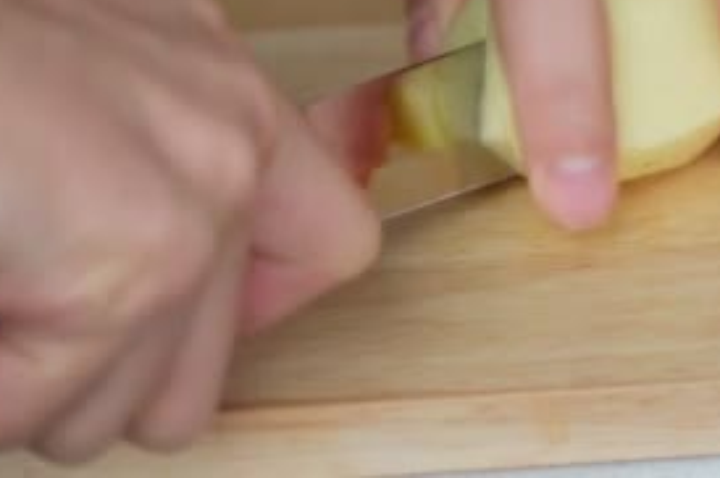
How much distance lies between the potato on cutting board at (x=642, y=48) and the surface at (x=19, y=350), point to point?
15.4 cm.
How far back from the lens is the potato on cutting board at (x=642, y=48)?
58.6 cm.
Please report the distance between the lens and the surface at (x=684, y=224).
59.5 cm.
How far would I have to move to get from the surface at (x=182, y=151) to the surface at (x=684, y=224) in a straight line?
13.6 cm.
